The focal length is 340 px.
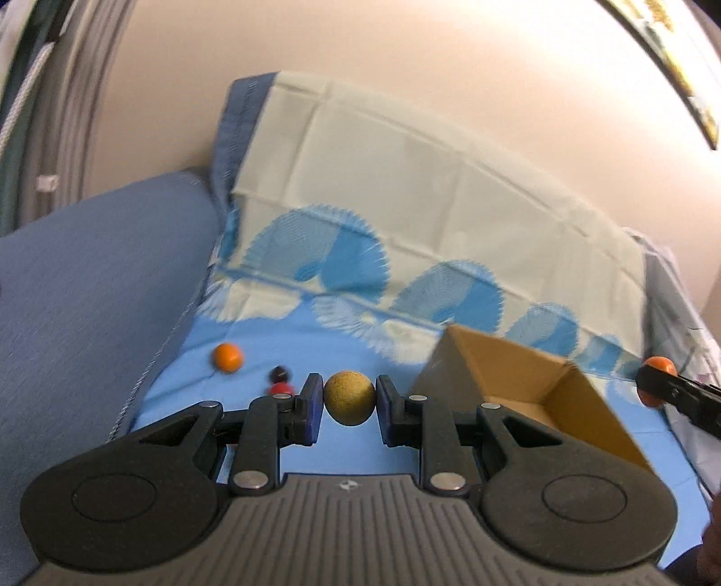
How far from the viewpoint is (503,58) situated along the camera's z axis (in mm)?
631

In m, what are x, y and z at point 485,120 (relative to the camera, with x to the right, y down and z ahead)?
(0.337, -0.456, 0.704)

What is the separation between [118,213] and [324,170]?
1.202ft

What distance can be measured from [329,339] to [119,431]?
1.159 ft

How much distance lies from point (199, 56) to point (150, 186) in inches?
17.00

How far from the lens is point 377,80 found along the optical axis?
2.131 ft

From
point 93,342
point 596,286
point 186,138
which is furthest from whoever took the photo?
point 596,286

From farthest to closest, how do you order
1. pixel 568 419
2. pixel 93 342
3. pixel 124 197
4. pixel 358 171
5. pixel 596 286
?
pixel 596 286
pixel 358 171
pixel 568 419
pixel 124 197
pixel 93 342

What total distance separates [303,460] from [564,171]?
0.967 metres

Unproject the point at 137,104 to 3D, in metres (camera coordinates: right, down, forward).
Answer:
(-0.541, -0.498, 0.607)

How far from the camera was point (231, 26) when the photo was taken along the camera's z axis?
1.814 feet

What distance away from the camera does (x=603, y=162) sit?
0.766 meters

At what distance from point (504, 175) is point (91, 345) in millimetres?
750

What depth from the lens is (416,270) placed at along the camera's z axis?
649 mm

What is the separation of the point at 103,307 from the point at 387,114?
0.569m

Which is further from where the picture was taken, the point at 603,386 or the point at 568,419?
the point at 603,386

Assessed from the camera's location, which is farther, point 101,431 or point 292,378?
point 292,378

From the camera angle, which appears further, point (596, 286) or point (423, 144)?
point (596, 286)

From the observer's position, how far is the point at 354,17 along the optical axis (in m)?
0.572

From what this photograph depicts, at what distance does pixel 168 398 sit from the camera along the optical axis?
12.75 inches

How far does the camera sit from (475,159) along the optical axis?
2.012 ft

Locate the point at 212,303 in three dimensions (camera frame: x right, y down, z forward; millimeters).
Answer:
(-237, 2, 537)

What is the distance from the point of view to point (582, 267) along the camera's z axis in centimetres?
73.0
